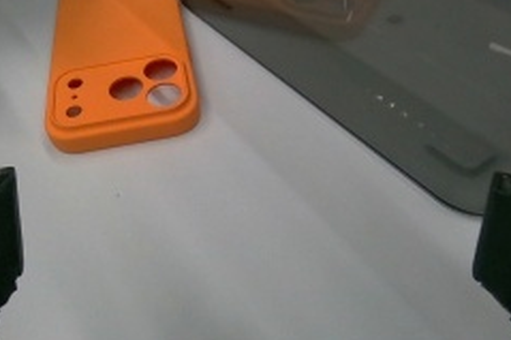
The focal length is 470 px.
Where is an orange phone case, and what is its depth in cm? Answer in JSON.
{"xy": [120, 88], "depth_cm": 23.4}
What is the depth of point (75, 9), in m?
0.286
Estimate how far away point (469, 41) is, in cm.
14.3
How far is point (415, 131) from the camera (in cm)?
18.1
